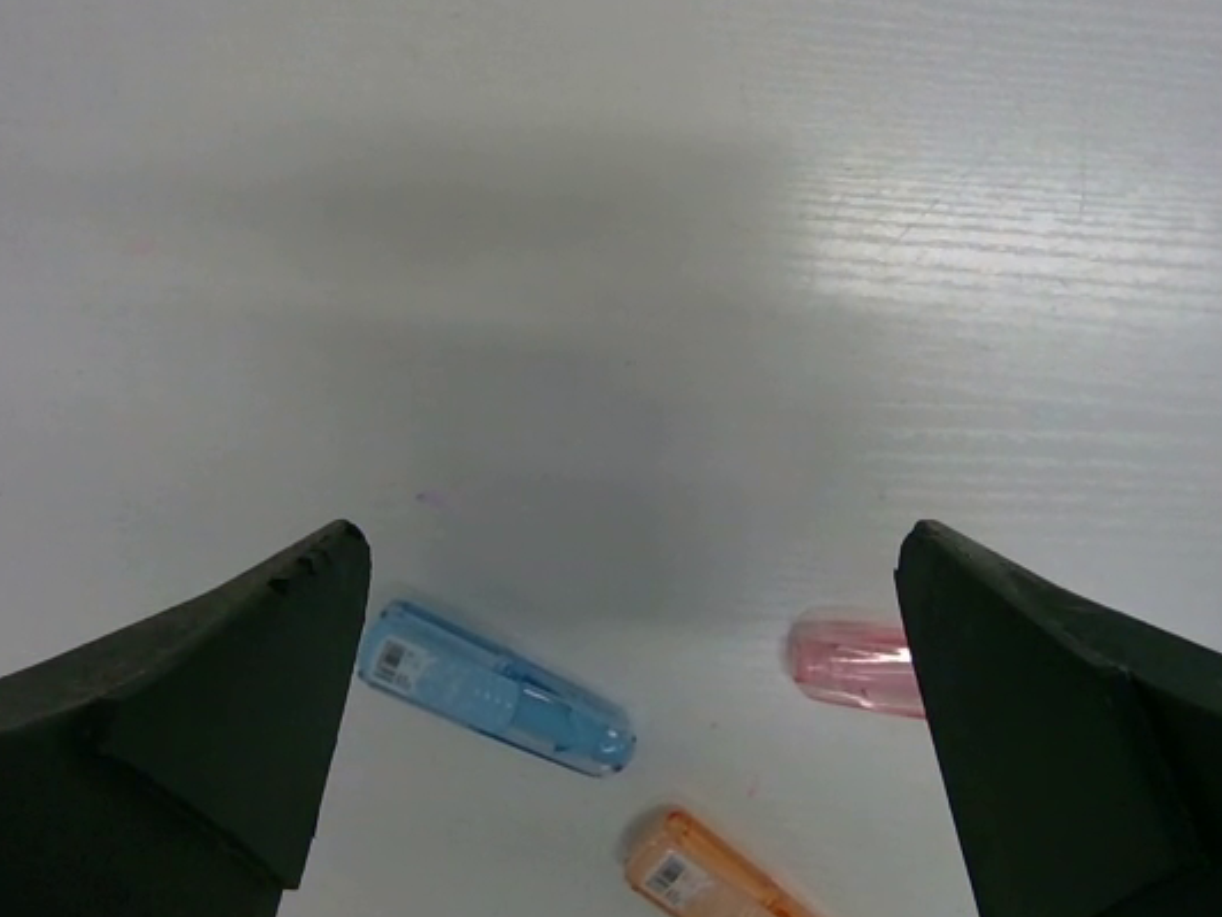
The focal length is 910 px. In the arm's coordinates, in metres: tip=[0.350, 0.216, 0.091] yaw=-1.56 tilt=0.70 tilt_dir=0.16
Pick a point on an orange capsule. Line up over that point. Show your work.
Orange capsule: pixel (685, 867)
Going straight down, the gripper lands at: (680, 433)
Error right in the image ≈ 0.002 m
Error up in the image ≈ -0.126 m
Image right, in the arm's axes = (cos(yaw), sin(yaw)) = (cos(-1.56), sin(-1.56)) = (0.011, -1.000)
Image up, in the arm's axes = (-sin(yaw), cos(yaw)) = (1.000, 0.011)
Move = error right × image right + error up × image up = 0.002 × (0.011, -1.000) + (-0.126) × (1.000, 0.011) = (-0.126, -0.003) m
Goal = tip + move = (0.350, 0.216) + (-0.126, -0.003) = (0.224, 0.213) m
Distance to move = √((-0.126)² + (-0.003)²) = 0.126 m
Lined up already (within 0.02 m)? 0.126 ≥ 0.02, so no
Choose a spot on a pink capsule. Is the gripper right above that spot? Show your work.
Pink capsule: pixel (848, 660)
Going straight down, the gripper lands at: (680, 433)
Error right in the image ≈ 0.046 m
Error up in the image ≈ -0.062 m
Image right, in the arm's axes = (cos(yaw), sin(yaw)) = (cos(-1.56), sin(-1.56)) = (0.011, -1.000)
Image up, in the arm's axes = (-sin(yaw), cos(yaw)) = (1.000, 0.011)
Move = error right × image right + error up × image up = 0.046 × (0.011, -1.000) + (-0.062) × (1.000, 0.011) = (-0.061, -0.047) m
Goal = tip + move = (0.350, 0.216) + (-0.061, -0.047) = (0.289, 0.169) m
Distance to move = √((-0.061)² + (-0.047)²) = 0.077 m
Lined up (within 0.02 m)? 0.077 ≥ 0.02, so no
